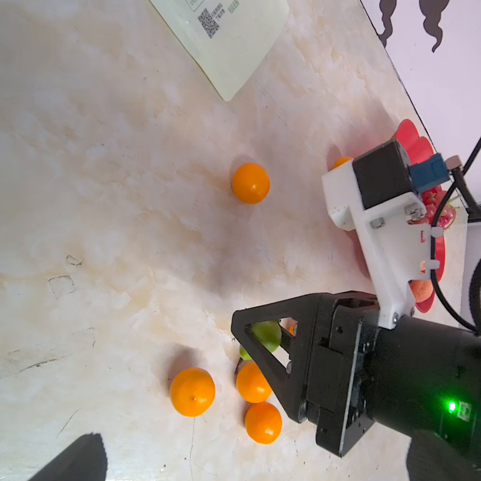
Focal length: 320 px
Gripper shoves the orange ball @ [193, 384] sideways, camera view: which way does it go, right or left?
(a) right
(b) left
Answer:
(b) left
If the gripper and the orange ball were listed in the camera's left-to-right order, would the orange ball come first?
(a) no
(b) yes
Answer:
(b) yes
